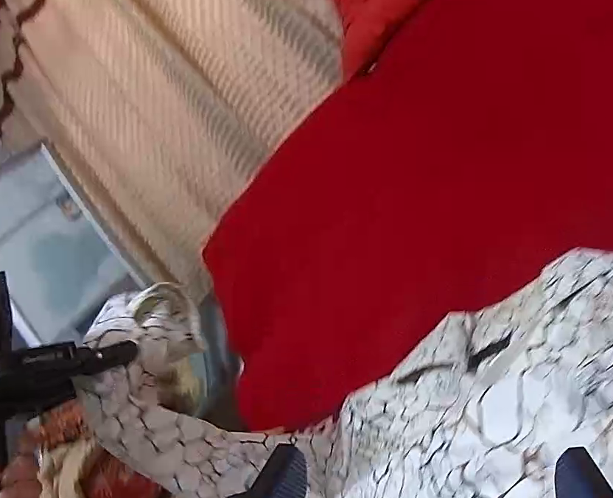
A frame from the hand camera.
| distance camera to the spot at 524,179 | 21.1 inches |
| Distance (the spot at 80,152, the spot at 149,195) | 15.7 inches |
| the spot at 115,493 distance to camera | 34.8 inches |
